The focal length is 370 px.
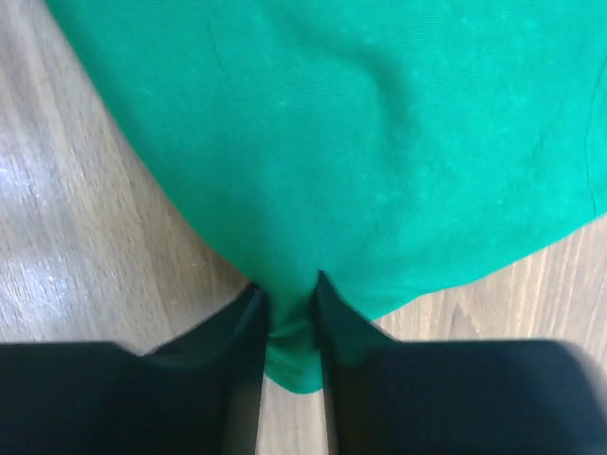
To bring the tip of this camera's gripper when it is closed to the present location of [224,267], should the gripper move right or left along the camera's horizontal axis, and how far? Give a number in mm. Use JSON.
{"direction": "left", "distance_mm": 26}

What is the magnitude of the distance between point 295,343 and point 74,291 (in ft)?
0.273

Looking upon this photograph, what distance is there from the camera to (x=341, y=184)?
0.481ft

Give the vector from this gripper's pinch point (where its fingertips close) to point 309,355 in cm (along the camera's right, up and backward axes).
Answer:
(0.8, -3.2, -0.4)

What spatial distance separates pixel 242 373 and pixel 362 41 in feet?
0.372

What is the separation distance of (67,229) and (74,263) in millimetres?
12

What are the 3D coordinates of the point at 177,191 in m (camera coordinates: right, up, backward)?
(-0.044, 0.013, -0.129)

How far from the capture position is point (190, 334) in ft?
0.281

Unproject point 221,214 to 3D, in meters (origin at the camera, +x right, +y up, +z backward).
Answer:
(-0.031, 0.005, -0.135)

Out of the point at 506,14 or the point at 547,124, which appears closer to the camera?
the point at 506,14

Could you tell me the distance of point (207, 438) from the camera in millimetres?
63

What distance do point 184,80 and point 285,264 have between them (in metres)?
0.074

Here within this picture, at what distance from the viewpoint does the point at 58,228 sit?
12.2cm

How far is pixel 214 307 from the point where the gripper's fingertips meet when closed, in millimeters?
33

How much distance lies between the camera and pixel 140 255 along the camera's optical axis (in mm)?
133

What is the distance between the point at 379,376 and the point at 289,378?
0.139 m

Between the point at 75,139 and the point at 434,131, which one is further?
the point at 434,131

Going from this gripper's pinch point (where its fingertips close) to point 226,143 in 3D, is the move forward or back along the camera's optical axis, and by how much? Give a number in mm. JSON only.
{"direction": "back", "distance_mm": 21}

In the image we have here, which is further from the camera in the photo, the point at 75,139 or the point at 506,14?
the point at 506,14

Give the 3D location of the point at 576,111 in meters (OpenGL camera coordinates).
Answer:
(0.125, 0.055, -0.171)

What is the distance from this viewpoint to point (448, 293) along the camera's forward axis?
193mm

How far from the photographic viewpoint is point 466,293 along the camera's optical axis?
0.198 metres

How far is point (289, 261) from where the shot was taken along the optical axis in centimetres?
14.6

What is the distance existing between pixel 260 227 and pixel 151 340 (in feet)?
0.203

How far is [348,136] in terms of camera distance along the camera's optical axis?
141mm

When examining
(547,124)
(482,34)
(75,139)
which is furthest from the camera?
(547,124)

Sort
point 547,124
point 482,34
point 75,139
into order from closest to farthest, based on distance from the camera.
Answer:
point 75,139 < point 482,34 < point 547,124
